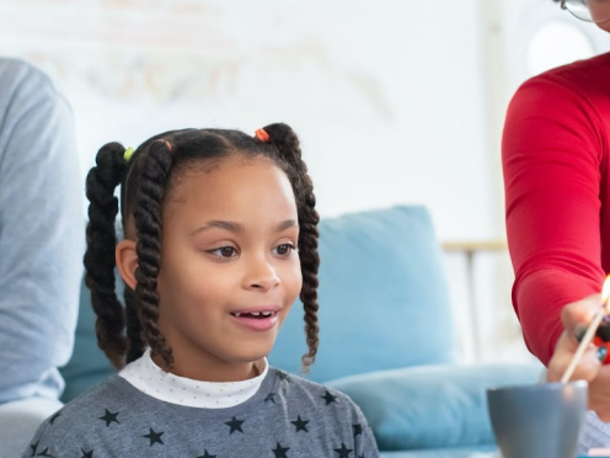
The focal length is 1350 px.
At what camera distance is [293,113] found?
382 centimetres

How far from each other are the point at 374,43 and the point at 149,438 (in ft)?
8.91

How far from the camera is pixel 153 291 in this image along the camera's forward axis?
1.46 meters

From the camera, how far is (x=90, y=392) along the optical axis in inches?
59.0

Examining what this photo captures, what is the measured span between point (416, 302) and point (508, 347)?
141 centimetres

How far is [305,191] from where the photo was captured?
1606mm

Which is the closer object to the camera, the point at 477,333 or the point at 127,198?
the point at 127,198

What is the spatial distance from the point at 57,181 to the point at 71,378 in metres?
0.54

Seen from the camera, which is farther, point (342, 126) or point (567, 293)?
point (342, 126)

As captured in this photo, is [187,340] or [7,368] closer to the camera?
[187,340]

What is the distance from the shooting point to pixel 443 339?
9.61ft

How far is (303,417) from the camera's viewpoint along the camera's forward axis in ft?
4.97

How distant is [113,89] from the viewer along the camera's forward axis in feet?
11.6

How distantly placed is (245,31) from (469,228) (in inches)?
37.6

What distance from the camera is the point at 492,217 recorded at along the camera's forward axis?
4.21 m

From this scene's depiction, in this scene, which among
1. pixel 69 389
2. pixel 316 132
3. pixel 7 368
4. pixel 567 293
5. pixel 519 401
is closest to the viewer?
pixel 519 401

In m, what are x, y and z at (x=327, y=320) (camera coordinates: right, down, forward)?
(0.05, 0.18, 2.71)

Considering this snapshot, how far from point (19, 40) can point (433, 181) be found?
136cm

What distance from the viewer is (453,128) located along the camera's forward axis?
415 cm

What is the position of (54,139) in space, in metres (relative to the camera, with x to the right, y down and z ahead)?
(-0.39, -0.14, 2.12)

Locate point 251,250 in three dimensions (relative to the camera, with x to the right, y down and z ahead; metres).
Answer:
(-0.06, 0.02, 1.45)

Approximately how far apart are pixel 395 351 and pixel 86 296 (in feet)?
2.16

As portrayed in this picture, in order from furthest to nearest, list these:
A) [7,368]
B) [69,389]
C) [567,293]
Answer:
1. [69,389]
2. [7,368]
3. [567,293]
